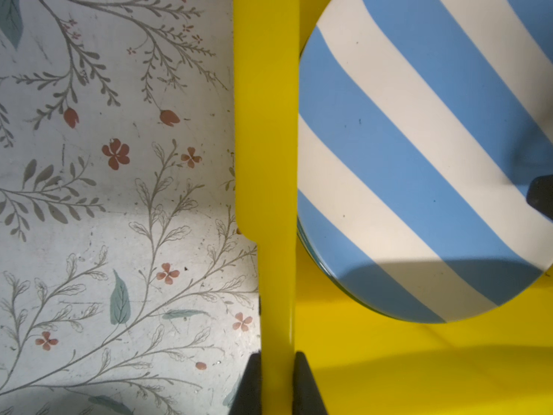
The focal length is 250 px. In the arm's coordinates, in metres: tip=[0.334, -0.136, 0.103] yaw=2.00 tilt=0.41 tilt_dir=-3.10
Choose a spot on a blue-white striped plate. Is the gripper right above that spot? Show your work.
Blue-white striped plate: at (452, 94)
Spot straight below the gripper: (273, 369)
Offset right in the image ≈ 0.108 m
Offset up in the image ≈ 0.114 m
Image right, in the arm's axes = (cos(yaw), sin(yaw)) = (cos(2.00), sin(2.00)) = (-0.416, 0.909)
Image up, in the arm's axes = (-sin(yaw), cos(yaw)) = (-0.909, -0.416)
Move = offset right × image right + offset up × image up = 0.108 × (-0.416, 0.909) + 0.114 × (-0.909, -0.416) = (-0.149, 0.051) m
Target = tip + move = (0.334, -0.136) + (-0.149, 0.051) = (0.185, -0.085) m
Distance to move = √((-0.149)² + 0.051²) = 0.157 m
Lined up (within 0.02 m)? 0.157 ≥ 0.02, so no
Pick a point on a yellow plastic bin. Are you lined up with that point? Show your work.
Yellow plastic bin: at (539, 359)
Spot straight below the gripper: (273, 369)
Offset right in the image ≈ 0.143 m
Offset up in the image ≈ -0.020 m (measured parallel to the ground, though from here the point appears above the landing spot)
Image right, in the arm's axes = (cos(yaw), sin(yaw)) = (cos(2.00), sin(2.00)) = (-0.416, 0.909)
Image up, in the arm's axes = (-sin(yaw), cos(yaw)) = (-0.909, -0.416)
Move = offset right × image right + offset up × image up = 0.143 × (-0.416, 0.909) + (-0.020) × (-0.909, -0.416) = (-0.041, 0.138) m
Target = tip + move = (0.334, -0.136) + (-0.041, 0.138) = (0.293, 0.002) m
Distance to move = √((-0.041)² + 0.138²) = 0.144 m
Lined up (within 0.02 m)? 0.144 ≥ 0.02, so no
